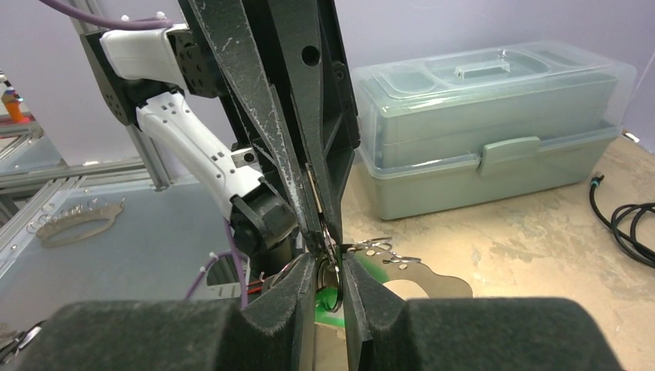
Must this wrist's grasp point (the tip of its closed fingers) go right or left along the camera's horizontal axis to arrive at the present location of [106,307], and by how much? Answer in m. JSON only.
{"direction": "left", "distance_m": 0.021}

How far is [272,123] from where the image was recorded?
142 millimetres

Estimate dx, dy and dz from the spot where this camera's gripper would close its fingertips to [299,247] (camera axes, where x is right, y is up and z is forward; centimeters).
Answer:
(-5.4, -6.7, 39.5)

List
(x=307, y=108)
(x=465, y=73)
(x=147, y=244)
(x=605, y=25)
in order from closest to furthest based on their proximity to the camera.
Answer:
(x=307, y=108), (x=465, y=73), (x=147, y=244), (x=605, y=25)

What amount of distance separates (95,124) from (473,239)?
87.5 cm

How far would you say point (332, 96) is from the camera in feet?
0.585

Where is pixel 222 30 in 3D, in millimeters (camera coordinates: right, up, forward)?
(-47, 68, 143)

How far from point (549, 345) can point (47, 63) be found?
0.978 meters

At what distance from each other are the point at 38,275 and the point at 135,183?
252mm

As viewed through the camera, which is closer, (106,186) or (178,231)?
(178,231)

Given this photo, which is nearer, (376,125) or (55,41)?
(376,125)

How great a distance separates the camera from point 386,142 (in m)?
0.491

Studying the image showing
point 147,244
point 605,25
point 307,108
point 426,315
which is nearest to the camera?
point 426,315

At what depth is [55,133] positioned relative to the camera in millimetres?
819

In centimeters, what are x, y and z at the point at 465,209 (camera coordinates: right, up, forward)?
(23.2, -3.4, 59.1)

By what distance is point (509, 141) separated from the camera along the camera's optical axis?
1.628ft

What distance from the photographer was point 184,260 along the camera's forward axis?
54.6 centimetres

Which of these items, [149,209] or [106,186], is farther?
[106,186]

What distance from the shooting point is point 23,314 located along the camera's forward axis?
492 mm

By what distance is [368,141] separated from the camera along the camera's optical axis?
527 millimetres

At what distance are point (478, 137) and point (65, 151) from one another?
98.9cm

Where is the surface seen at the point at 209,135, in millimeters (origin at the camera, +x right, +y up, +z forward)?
(-168, 74, 454)

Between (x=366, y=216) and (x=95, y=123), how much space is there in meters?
0.696

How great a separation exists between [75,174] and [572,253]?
111.1 centimetres

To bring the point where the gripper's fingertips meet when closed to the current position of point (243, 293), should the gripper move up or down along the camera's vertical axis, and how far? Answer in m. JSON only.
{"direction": "down", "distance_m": 0.115}

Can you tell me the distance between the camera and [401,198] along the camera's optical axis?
1.787 ft

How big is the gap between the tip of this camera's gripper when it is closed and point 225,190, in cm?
30.9
